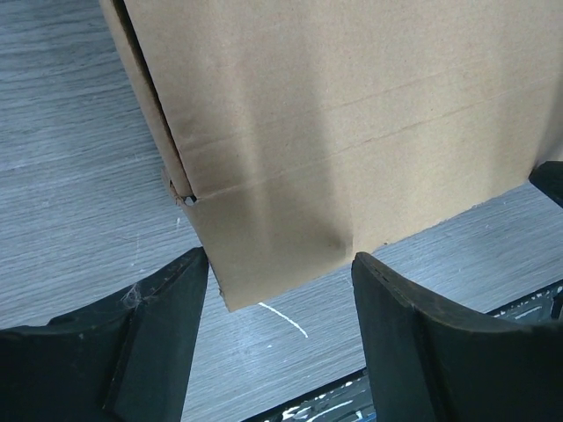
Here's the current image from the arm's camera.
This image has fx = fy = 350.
What's the depth to point column 456, row 365, in cm?
I'd estimate 6.0 centimetres.
Along the optical axis, what's the offset from point column 384, row 45 to point column 134, row 227, in cm?
6.4 centimetres farther.
When you look at this picture and think about how far things are from the camera, which would you say is nearer, point column 348, row 49 or point column 57, row 94?
The nearer one is point column 348, row 49.
